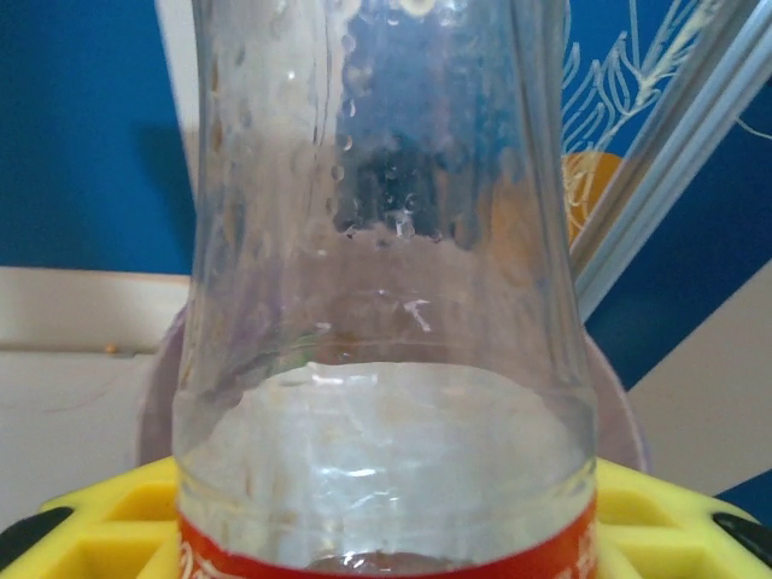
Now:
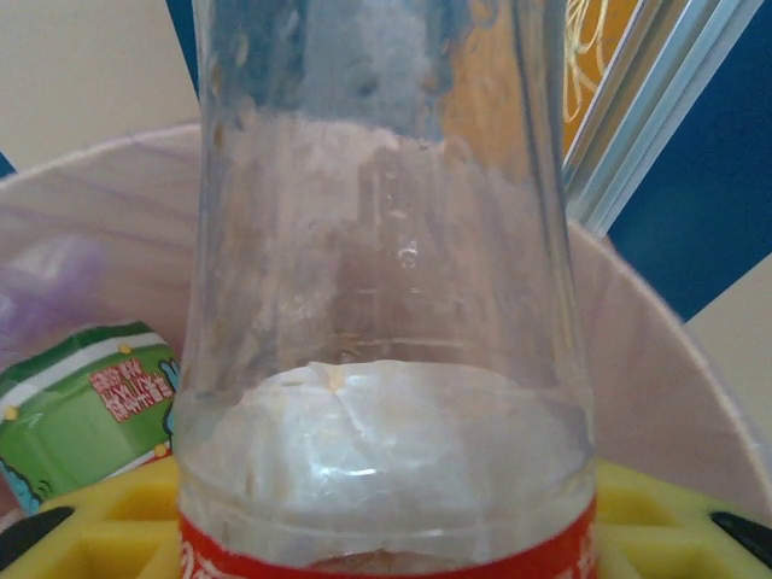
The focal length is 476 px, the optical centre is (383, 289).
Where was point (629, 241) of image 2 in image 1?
[598, 331]
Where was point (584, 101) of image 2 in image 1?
[574, 234]
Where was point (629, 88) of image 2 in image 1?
[603, 230]
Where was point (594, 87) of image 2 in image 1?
[580, 226]
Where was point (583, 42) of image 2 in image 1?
[575, 200]
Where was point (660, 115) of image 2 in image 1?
[622, 250]
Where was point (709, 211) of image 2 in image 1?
[649, 315]
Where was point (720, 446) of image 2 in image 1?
[621, 418]
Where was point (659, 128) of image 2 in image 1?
[621, 258]
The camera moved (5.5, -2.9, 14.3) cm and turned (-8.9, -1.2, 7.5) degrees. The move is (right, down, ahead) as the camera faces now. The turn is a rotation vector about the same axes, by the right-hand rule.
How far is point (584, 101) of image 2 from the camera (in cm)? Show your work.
In image 1: (574, 234)
Lens distortion: small
With the camera's turn undone = (574, 234) rotated by (8.9, 1.2, -7.5) degrees = (578, 130)
Shift in y = 130 - 101 = 29 px
Pixels from centre = 130 - 289 = -159 px
Depth = (focal length * move down - pixels from centre * move ahead) / shift = (476 * (-2.9) - (-159) * 14.3) / 29 = (-1380.4 - (-2273.7)) / 29 = 893.3 / 29 = 30.8 cm
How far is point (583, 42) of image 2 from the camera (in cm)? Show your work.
In image 1: (575, 200)
Lens distortion: small
With the camera's turn undone = (575, 200) rotated by (8.9, 1.2, -7.5) degrees = (577, 93)
Shift in y = 93 - 42 = 51 px
Pixels from centre = 93 - 289 = -196 px
Depth = (focal length * move down - pixels from centre * move ahead) / shift = (476 * (-2.9) - (-196) * 14.3) / 51 = (-1380.4 - (-2802.8)) / 51 = 1422.4 / 51 = 27.9 cm
